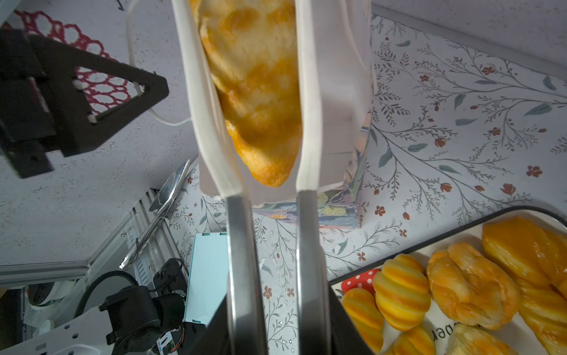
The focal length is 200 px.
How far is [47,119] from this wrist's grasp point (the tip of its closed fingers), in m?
0.167

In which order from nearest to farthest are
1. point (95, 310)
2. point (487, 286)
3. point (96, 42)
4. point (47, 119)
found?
point (47, 119), point (487, 286), point (95, 310), point (96, 42)

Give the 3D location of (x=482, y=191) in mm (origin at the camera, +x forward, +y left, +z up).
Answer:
(302, -308, -27)

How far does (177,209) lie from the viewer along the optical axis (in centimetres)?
51.7

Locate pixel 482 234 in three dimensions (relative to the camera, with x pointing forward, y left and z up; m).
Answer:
(0.275, -0.280, -0.081)

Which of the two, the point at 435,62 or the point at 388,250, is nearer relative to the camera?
the point at 388,250

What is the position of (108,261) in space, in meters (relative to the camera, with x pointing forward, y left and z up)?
(0.551, 0.482, -0.233)

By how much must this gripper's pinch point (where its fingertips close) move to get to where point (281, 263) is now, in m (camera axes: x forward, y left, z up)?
(0.286, -0.002, -0.112)

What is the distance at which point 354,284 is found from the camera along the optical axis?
32.1 centimetres

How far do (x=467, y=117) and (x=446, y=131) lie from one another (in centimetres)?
4.0

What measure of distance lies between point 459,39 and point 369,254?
0.423m

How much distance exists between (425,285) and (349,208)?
18.4 cm

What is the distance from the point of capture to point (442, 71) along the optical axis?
1.226ft

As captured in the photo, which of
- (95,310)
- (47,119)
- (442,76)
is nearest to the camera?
(47,119)

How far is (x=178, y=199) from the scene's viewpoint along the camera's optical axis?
0.524 m

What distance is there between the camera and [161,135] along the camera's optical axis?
0.503m

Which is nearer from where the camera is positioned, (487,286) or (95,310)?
(487,286)

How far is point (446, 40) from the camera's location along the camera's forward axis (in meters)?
0.387

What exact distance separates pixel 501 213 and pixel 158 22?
63.1 cm

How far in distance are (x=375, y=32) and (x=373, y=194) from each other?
0.351m

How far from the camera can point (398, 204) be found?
33.7cm

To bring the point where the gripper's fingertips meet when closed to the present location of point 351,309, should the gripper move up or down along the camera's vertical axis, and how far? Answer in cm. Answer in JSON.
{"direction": "down", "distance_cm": 13.5}

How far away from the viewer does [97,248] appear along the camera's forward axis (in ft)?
1.917

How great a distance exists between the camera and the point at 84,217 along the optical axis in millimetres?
504

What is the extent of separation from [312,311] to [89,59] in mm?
194

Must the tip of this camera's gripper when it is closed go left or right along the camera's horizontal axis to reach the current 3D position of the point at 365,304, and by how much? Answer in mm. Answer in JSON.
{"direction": "right", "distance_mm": 123}

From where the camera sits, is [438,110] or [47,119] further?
[438,110]
